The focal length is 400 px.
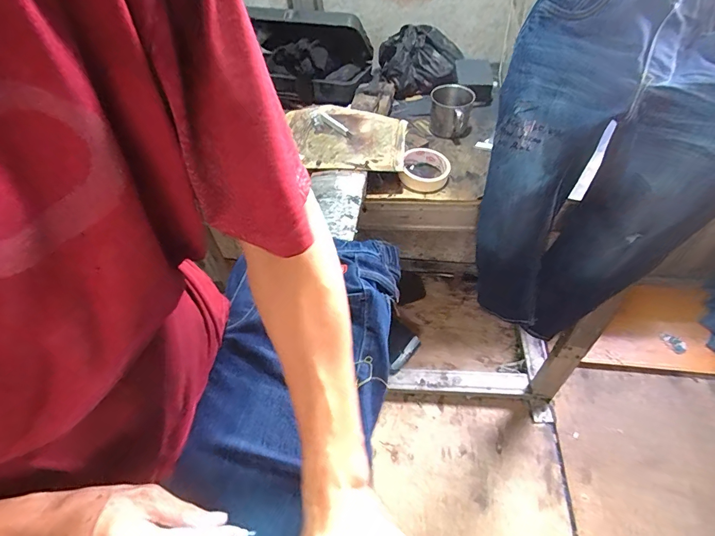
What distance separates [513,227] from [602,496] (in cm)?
94.4

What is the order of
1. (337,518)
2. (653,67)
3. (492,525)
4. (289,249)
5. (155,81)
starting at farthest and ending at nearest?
(492,525) > (653,67) > (337,518) > (289,249) > (155,81)

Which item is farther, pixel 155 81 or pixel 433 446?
pixel 433 446

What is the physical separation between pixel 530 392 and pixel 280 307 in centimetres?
116.4

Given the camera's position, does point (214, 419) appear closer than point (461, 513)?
Yes

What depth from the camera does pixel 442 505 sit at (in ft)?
3.71

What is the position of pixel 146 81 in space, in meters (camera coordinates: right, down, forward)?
(-0.109, -0.096, 0.204)

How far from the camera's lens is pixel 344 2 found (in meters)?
1.01

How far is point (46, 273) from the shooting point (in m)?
0.22

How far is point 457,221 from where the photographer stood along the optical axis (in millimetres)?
744

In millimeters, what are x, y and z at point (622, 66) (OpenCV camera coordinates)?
(339, -258, 508)

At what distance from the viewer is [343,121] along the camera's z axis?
74.9 centimetres

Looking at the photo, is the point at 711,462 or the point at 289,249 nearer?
the point at 289,249

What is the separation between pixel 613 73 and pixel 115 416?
0.68 meters

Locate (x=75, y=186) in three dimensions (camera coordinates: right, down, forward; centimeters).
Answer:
(-14.7, -4.3, 20.7)

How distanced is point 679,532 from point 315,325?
1320 mm

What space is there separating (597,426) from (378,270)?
3.699 ft

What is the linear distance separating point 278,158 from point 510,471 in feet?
4.09

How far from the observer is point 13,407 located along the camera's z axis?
24.3cm

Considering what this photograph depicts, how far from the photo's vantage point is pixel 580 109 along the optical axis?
52.1 cm

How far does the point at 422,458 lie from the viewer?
3.958ft

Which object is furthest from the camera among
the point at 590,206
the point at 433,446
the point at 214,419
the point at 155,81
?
the point at 433,446

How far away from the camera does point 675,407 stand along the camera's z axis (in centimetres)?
125.1
